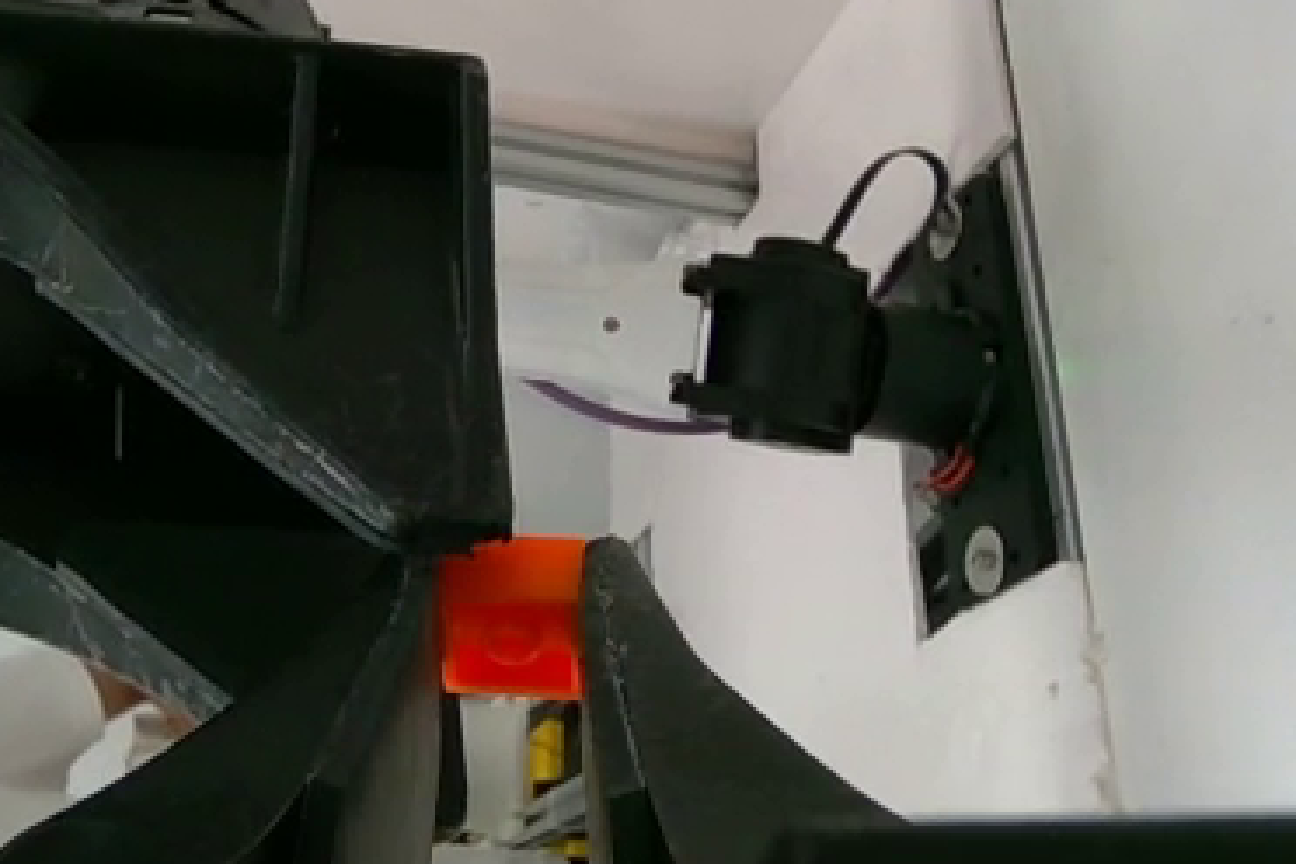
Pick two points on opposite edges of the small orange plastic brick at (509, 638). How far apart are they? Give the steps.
Actual span ≈ 1.7 cm
Endpoints: (508, 694), (512, 541)
Span in the image = √((512 - 508)² + (694 - 541)²) = 153 px
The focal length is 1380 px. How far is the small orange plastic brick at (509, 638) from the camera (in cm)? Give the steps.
Distance = focal length · actual span / span in the image = 1380 · 1.7 / 153 = 15.3 cm
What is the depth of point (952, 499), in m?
0.64
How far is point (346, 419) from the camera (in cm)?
14.6
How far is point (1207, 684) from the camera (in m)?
0.47
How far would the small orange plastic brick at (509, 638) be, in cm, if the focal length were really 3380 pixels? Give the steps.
Distance = focal length · actual span / span in the image = 3380 · 1.7 / 153 = 37.6 cm
